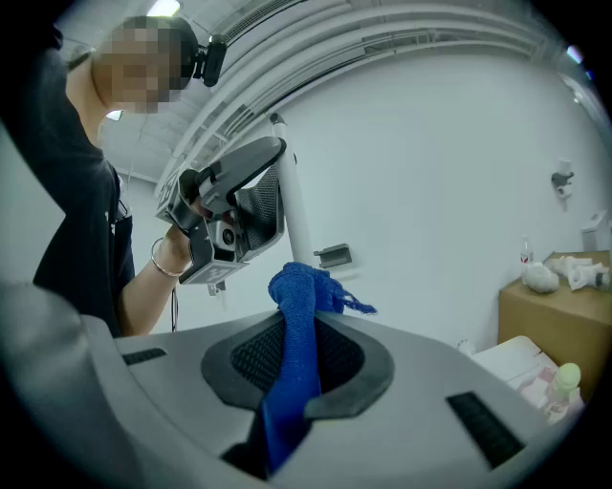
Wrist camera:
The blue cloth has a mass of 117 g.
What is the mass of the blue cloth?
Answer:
The blue cloth has a mass of 117 g.
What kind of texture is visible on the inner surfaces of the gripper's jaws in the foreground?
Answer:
A fine, raised grid-like texture
Say which is nearer to the lens: the point at 207,310 or the blue cloth at 294,329.
Answer:
blue cloth at 294,329
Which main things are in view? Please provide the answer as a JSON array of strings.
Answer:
["person", "hand-held gripper", "blue cloth", "white pole", "bracelet", "brown box", "bottle with a pale green cap", "ceiling pipes"]
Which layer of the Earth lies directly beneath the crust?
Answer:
The mantle
What's the straight distance from the point at 382,264 over to the blue cloth at 294,329? I need it in cm. Just the number.
Answer:
70.7
What's the range from the camera to the point at 382,264? I need it in cm. Just the number.
Answer:
66.7
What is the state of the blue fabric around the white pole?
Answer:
Tied in a knot
